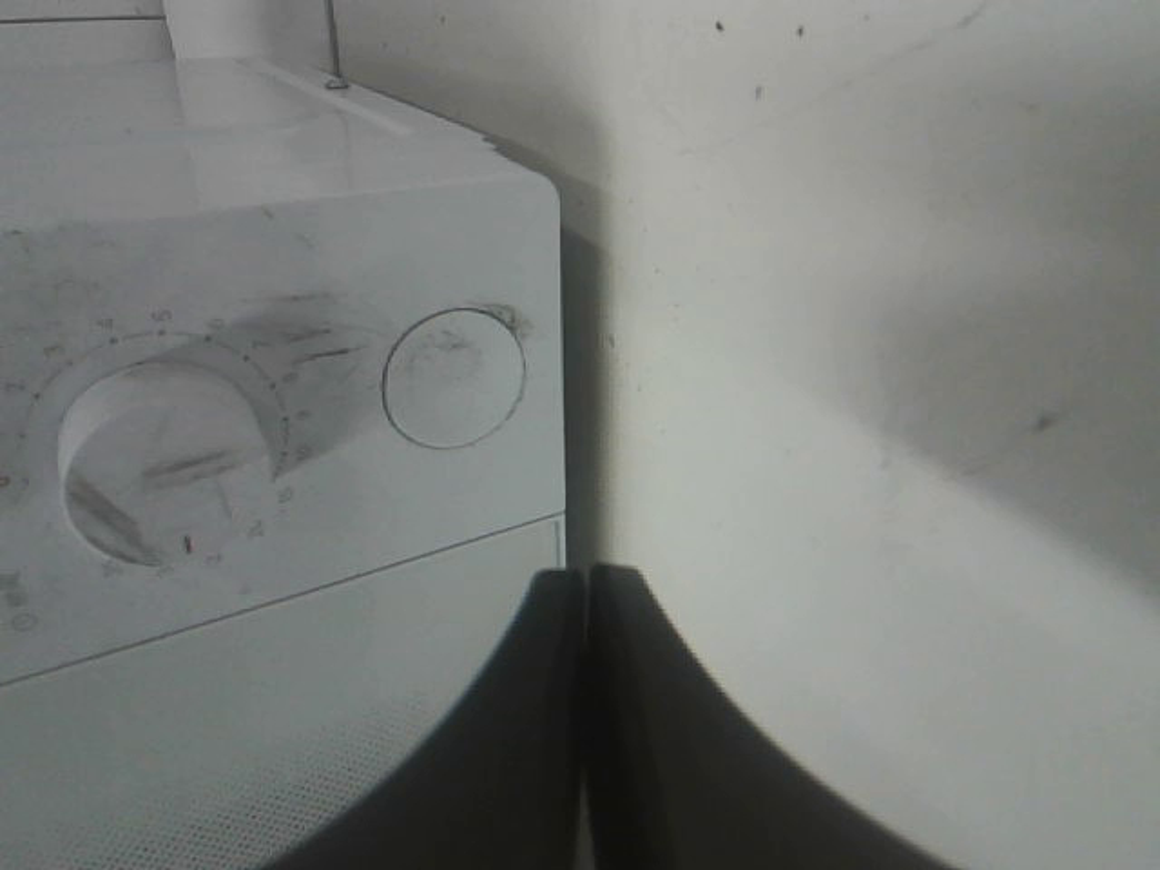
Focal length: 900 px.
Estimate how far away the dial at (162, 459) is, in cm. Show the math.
True span ~ 3.9 cm
Endpoints: (139, 365), (187, 559)
Span in the image = sqrt((187 - 139)**2 + (559 - 365)**2) = 200 px
Depth = focal length * true span / span in the image = 900 * 3.9 / 200 = 17.6 cm
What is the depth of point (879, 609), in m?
0.17
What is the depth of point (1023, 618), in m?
0.14
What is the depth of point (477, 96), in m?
0.28
